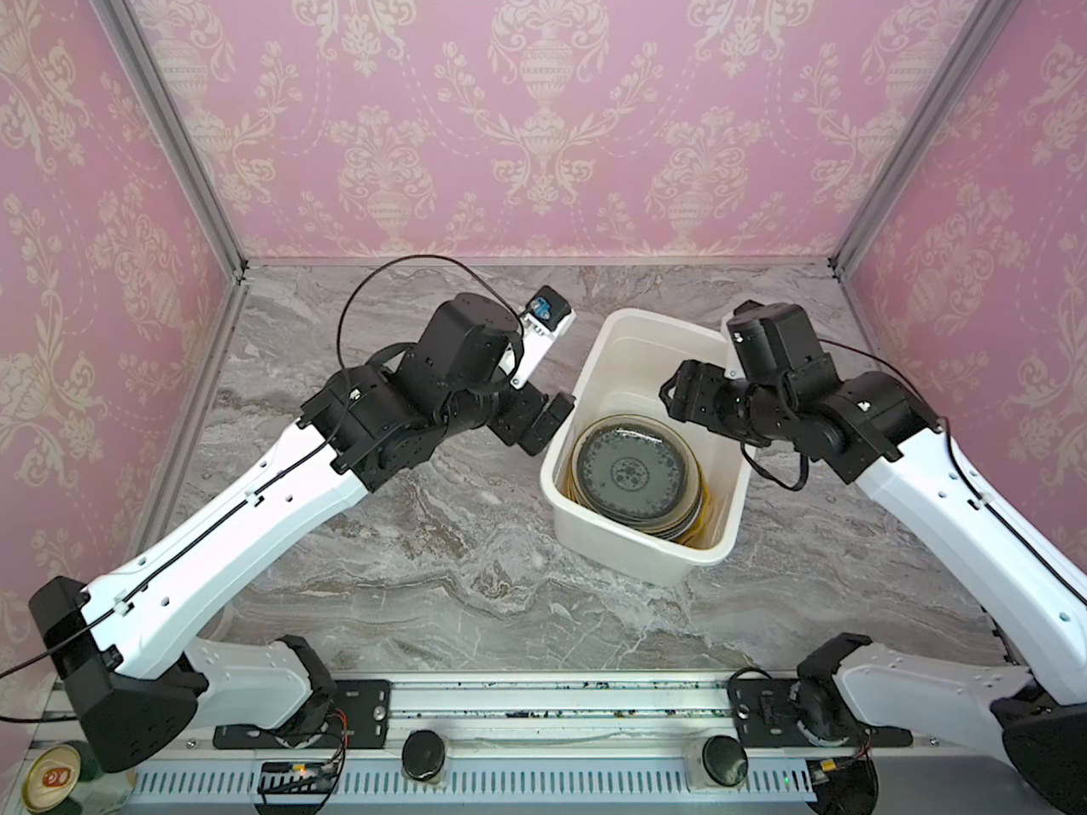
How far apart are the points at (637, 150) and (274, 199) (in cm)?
65.9
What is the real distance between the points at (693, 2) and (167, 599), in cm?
92.5
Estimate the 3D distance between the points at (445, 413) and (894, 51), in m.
0.894
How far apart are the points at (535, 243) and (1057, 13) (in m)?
0.813
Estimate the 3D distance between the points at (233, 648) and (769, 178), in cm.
105.7
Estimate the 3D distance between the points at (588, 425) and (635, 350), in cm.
12.9
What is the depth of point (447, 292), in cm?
119.3
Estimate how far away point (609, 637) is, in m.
0.812
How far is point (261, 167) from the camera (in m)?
1.108
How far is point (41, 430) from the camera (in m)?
0.765
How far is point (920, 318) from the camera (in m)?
1.058
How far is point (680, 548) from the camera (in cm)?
70.7
